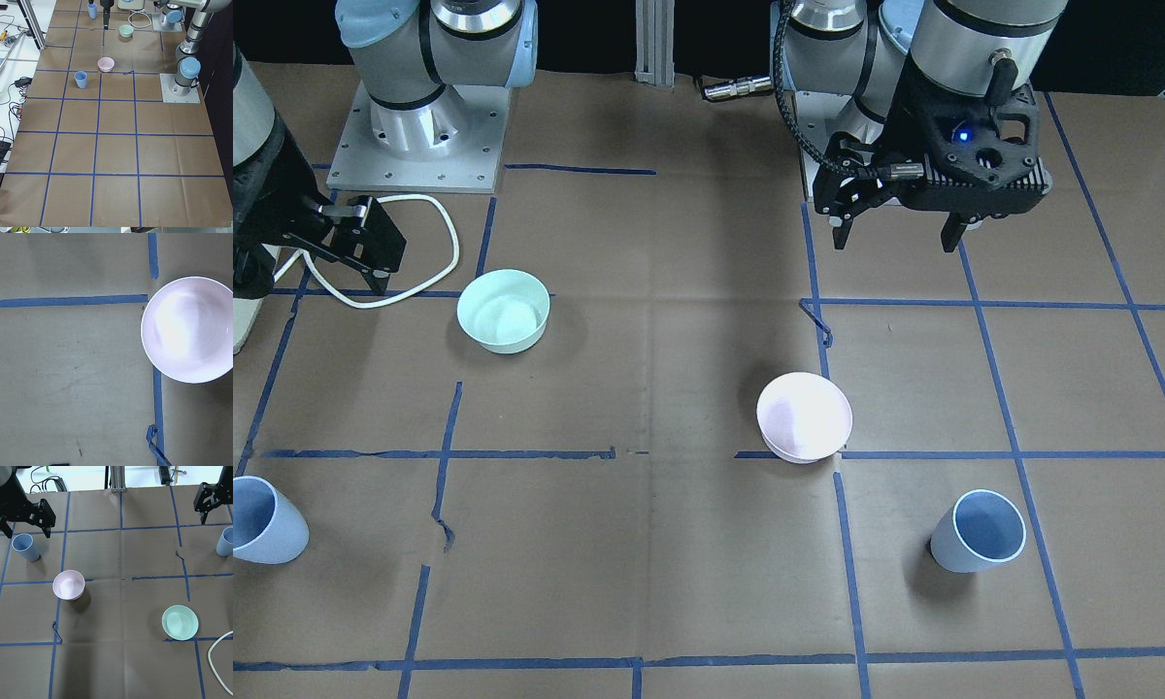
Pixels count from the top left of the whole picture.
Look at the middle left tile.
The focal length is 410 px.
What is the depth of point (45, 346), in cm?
50.6
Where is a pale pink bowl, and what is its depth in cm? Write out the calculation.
Location: (194, 330)
Endpoints: (195, 276), (195, 383)
Span in pixels = 383 - 276 = 107 px
Actual span ≈ 11.9 cm
Depth = focal length * actual span / span in pixels = 410 * 11.9 / 107 = 45.6 cm
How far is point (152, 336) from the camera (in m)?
0.486
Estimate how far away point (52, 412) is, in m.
0.516
